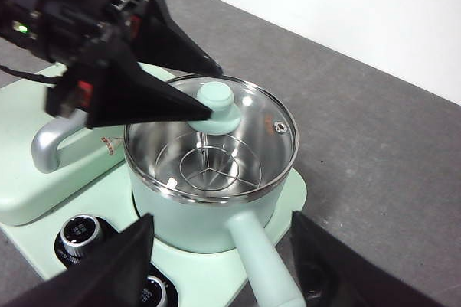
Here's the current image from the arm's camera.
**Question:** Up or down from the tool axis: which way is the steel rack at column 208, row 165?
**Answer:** Move down.

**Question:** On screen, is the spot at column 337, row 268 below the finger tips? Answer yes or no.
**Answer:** Yes.

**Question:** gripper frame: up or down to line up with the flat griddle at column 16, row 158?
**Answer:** Go down.

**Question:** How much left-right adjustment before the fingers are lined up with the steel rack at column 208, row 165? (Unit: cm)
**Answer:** That's 1.4 cm left.

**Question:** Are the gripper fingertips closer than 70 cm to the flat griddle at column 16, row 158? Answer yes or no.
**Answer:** Yes

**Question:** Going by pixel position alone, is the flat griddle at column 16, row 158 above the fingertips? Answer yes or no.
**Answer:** Yes.

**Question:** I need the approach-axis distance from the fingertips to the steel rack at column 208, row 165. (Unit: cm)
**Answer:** Around 21.7 cm forward.

